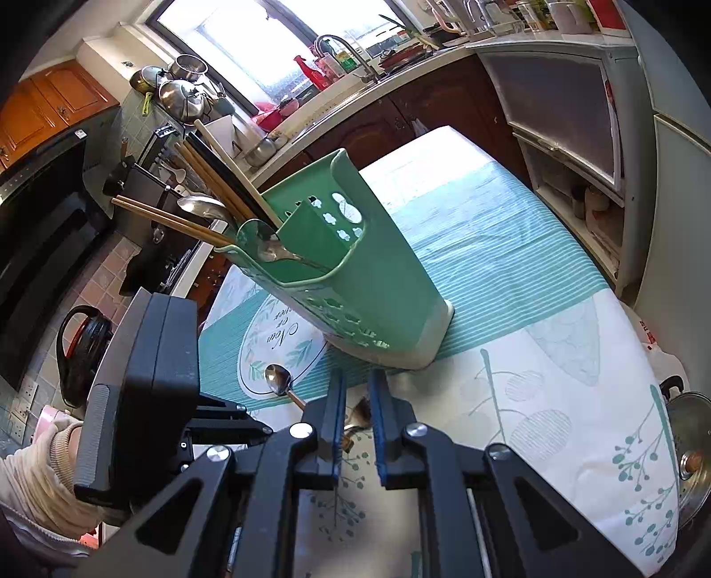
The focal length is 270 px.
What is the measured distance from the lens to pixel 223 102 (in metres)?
0.956

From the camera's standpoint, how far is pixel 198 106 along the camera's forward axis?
81.6 centimetres

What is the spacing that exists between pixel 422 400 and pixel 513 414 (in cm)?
6.5

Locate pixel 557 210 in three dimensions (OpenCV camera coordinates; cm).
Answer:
(71.7, -34.3, 73.1)

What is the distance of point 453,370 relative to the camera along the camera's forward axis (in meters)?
0.177

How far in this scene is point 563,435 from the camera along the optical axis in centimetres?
10.7

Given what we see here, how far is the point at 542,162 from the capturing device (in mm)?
703

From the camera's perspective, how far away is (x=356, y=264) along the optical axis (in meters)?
0.128

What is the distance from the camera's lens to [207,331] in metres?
0.523

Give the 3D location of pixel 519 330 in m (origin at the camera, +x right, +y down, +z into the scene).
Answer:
(0.111, 0.017, 0.161)

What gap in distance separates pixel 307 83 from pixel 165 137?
2.663ft

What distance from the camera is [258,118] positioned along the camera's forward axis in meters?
1.134

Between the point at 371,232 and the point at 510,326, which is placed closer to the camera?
the point at 371,232

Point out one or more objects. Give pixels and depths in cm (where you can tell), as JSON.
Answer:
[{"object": "pot lid", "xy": [693, 454]}, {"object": "kitchen counter", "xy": [356, 98], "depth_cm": 75.2}, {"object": "white cupboard", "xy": [569, 111]}, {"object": "spoon", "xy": [278, 380], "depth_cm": 25.8}, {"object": "holder", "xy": [369, 276], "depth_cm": 13.5}]

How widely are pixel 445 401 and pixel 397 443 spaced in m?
0.101

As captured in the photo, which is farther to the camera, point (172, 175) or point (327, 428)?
point (172, 175)

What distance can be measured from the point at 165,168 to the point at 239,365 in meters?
1.155

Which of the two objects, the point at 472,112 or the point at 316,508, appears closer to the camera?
the point at 316,508
